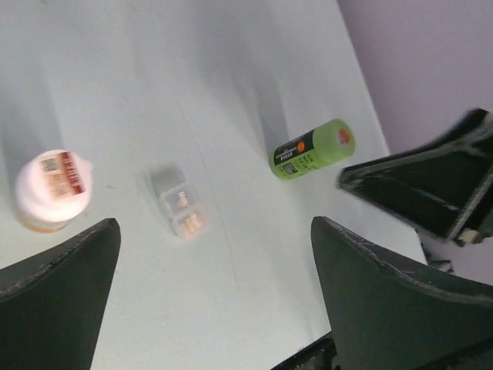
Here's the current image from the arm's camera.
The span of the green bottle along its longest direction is 0.115 meters.
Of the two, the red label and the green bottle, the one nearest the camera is the red label.
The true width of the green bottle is 0.046 meters.
